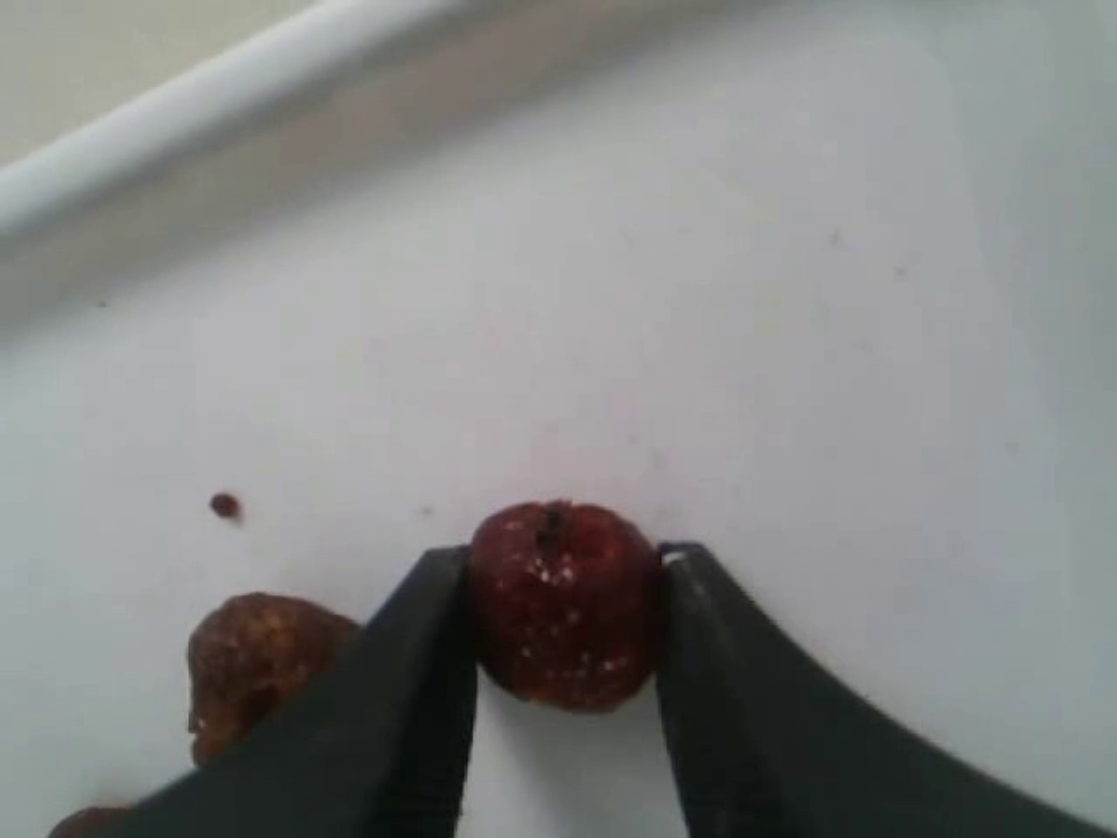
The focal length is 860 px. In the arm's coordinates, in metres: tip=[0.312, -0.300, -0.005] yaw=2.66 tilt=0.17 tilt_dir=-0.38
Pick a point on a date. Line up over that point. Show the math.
Date: pixel (559, 615)
Spot straight below the gripper: (567, 608)
Offset right in the picture ≈ 0.001 m
Offset up in the picture ≈ 0.009 m
Picture right, in the arm's axes = (cos(yaw), sin(yaw)) = (cos(2.66), sin(2.66)) = (-0.886, 0.463)
Picture up, in the arm's axes = (-sin(yaw), cos(yaw)) = (-0.463, -0.886)
Move = offset right · picture right + offset up · picture up = 0.001 · (-0.886, 0.463) + 0.009 · (-0.463, -0.886) = (-0.005, -0.008) m
New position = tip + move = (0.312, -0.300) + (-0.005, -0.008) = (0.307, -0.308) m
Length of the move = √((-0.005)² + (-0.008)²) = 0.009 m
Lined up already (within 0.02 m)? 0.009 < 0.02, so yes
